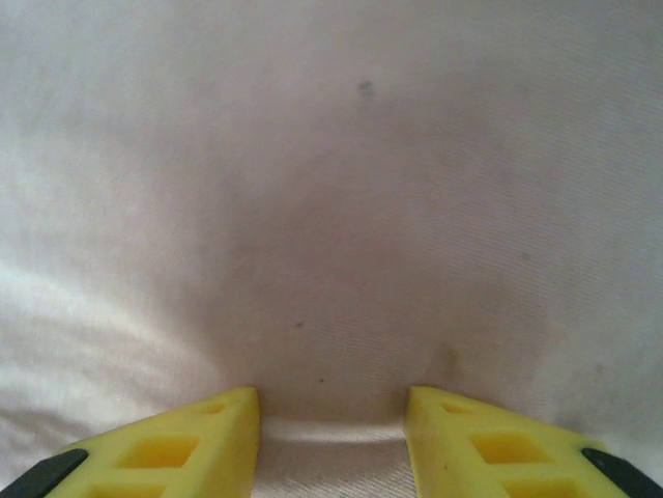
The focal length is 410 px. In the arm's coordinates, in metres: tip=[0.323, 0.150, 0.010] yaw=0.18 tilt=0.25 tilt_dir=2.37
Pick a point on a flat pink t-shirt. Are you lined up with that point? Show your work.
Flat pink t-shirt: pixel (332, 208)
Going straight down, the gripper lands at: (336, 399)
Error right in the picture: about -0.001 m
Error up in the picture: about 0.045 m
Picture right, in the arm's axes = (cos(yaw), sin(yaw)) = (cos(0.18), sin(0.18)) = (0.984, 0.179)
Picture up, in the arm's axes = (-sin(yaw), cos(yaw)) = (-0.179, 0.984)
Move = error right * picture right + error up * picture up = -0.001 * (0.984, 0.179) + 0.045 * (-0.179, 0.984) = (-0.009, 0.044) m
Target = tip + move = (0.323, 0.150) + (-0.009, 0.044) = (0.314, 0.194) m
Length of the move = sqrt((-0.009)^2 + 0.044^2) = 0.045 m
Lined up (within 0.02 m)? 0.045 >= 0.02, so no
